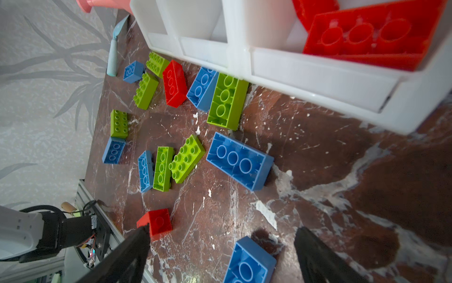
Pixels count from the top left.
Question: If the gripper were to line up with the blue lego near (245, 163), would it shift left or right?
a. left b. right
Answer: b

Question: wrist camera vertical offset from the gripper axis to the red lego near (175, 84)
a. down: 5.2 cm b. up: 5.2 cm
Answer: b

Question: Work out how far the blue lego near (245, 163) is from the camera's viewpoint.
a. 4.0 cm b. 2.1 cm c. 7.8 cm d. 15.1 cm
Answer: d

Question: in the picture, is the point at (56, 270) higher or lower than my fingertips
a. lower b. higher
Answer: a

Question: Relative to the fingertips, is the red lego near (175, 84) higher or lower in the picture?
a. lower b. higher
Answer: b

